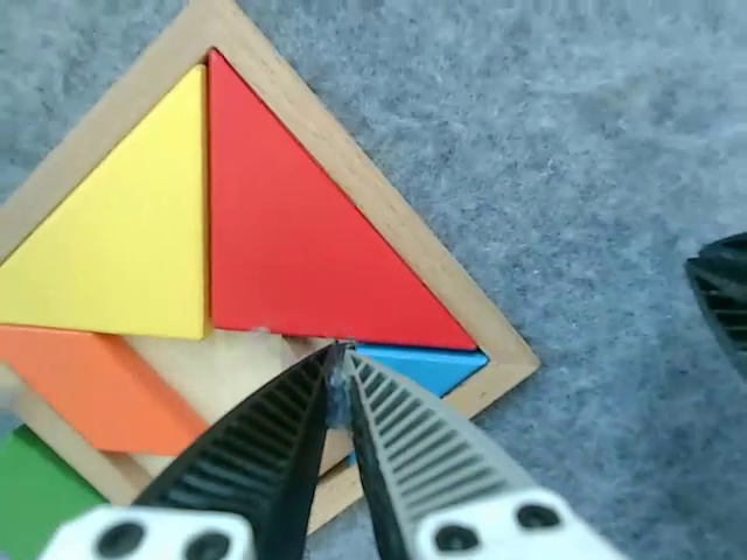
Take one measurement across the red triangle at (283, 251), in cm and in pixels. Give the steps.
Actual size ≈ 4.6 cm
Edges: (211, 315), (346, 197)
Size in pixels = sqrt((346 - 211)^2 + (315 - 197)^2) = 179 px
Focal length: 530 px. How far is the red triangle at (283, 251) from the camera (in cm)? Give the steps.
Distance = focal length * actual size / size in pixels = 530 * 4.6 / 179 = 13.6 cm
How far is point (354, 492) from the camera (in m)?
0.146
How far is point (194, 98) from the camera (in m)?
0.124
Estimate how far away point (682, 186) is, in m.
0.129
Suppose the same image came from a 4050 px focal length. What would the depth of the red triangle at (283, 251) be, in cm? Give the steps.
Distance = focal length * actual size / size in pixels = 4050 * 4.6 / 179 = 104.1 cm
